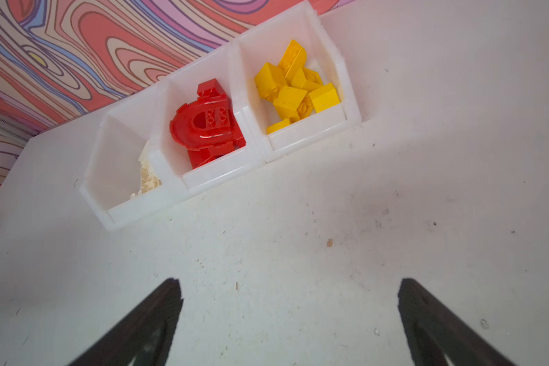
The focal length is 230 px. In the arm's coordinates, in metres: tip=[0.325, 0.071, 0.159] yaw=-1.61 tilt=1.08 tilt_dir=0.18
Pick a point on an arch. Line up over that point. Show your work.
Arch: at (201, 128)
Going straight down, the gripper lands at: (344, 307)
Error right in the image ≈ -0.158 m
Error up in the image ≈ 0.200 m
Image right, in the arm's axes = (cos(yaw), sin(yaw)) = (cos(-1.61), sin(-1.61)) = (-0.039, -0.999)
Image up, in the arm's axes = (-sin(yaw), cos(yaw)) = (0.999, -0.039)
Move = error right · image right + error up · image up = -0.158 · (-0.039, -0.999) + 0.200 · (0.999, -0.039) = (0.206, 0.150) m
Goal = tip + move = (0.325, 0.071) + (0.206, 0.150) = (0.531, 0.221) m
Distance to move = √(0.206² + 0.150²) = 0.255 m
Lined up before moving (within 0.02 m)? 0.255 ≥ 0.02, so no
